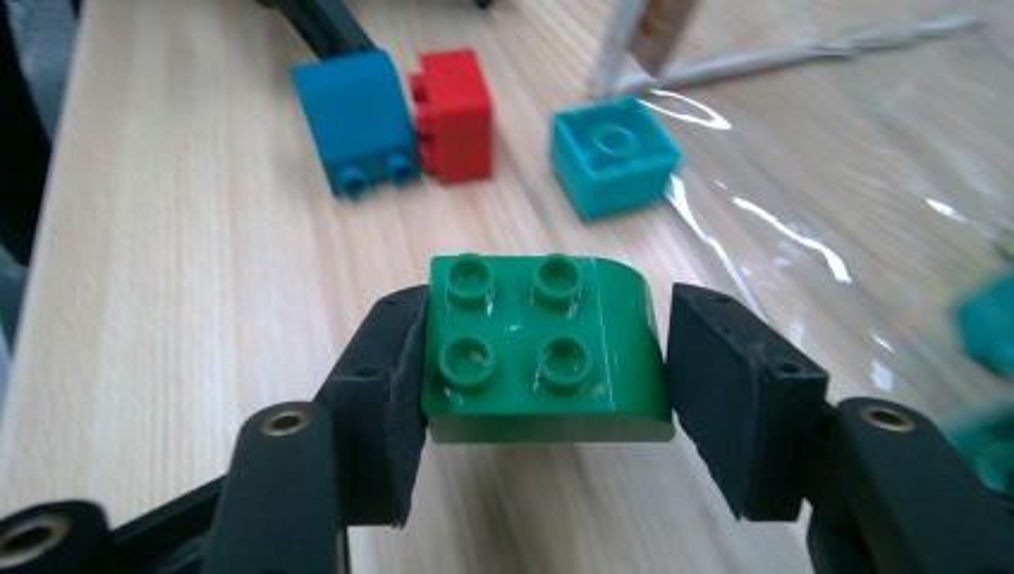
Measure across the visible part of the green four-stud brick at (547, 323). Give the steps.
Real size ≈ 3.2 cm
Edges: (547, 254), (547, 441)
Size in the image = 441 - 254 = 187 px
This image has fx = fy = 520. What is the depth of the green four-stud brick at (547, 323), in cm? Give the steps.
Depth = focal length · real size / size in the image = 520 · 3.2 / 187 = 8.9 cm
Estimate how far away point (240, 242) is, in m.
0.166
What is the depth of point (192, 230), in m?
0.168
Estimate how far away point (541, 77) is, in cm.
21.8
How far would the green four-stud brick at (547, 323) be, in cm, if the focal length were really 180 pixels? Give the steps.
Depth = focal length · real size / size in the image = 180 · 3.2 / 187 = 3.1 cm
